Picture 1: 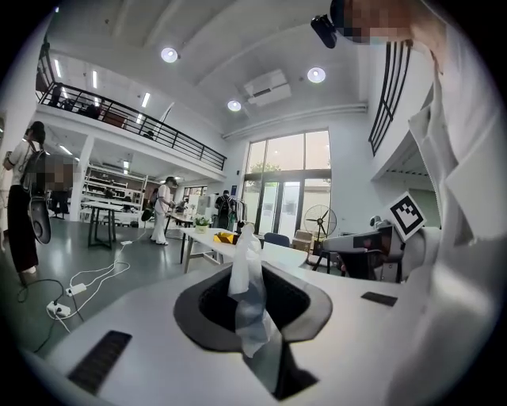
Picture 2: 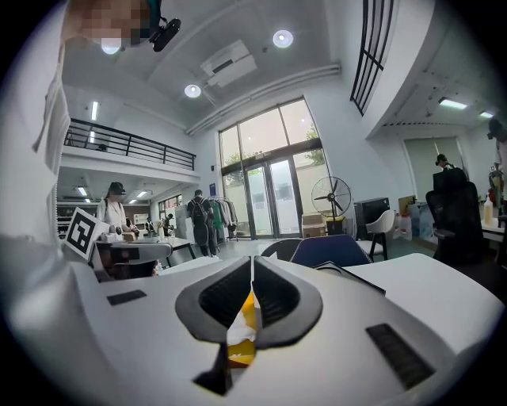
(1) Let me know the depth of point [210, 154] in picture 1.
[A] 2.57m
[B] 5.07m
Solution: B
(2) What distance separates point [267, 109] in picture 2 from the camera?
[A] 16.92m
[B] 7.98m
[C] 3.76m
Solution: C
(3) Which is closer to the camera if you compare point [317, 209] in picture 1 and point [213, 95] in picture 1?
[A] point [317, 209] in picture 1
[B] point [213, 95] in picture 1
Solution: A
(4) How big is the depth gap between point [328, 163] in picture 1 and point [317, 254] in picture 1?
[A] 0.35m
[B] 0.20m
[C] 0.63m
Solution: C
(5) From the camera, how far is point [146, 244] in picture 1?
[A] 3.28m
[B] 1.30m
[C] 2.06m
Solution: C
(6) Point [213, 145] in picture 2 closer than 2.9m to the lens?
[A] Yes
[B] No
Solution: B
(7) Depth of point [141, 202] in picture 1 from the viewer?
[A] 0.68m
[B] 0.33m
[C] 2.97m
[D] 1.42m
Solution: C
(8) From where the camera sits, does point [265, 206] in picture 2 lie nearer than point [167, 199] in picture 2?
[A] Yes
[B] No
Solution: A
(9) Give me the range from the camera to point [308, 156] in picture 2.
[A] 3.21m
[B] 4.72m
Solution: A
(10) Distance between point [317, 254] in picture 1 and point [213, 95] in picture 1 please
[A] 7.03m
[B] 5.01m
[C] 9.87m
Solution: A
